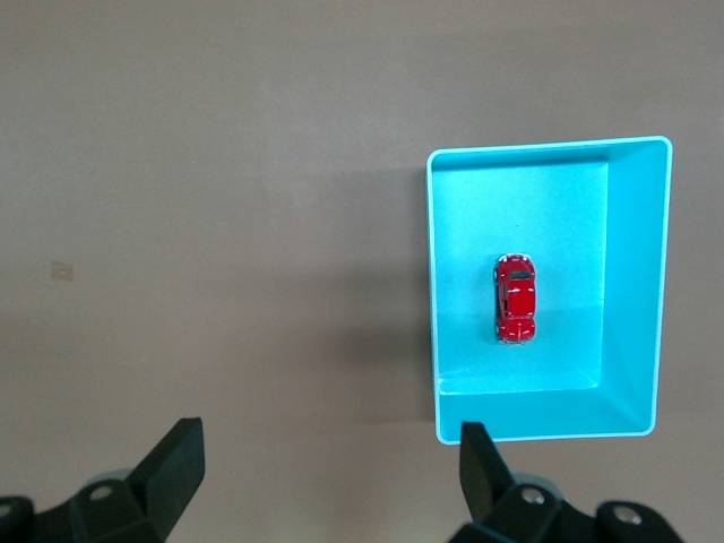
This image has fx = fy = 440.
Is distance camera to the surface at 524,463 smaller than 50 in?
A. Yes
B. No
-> A
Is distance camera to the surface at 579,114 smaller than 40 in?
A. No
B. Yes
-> B
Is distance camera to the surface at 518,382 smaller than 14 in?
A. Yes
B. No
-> B
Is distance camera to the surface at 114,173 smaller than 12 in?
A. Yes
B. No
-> B
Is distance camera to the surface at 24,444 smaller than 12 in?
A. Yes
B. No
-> B
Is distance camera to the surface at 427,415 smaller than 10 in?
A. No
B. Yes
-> A
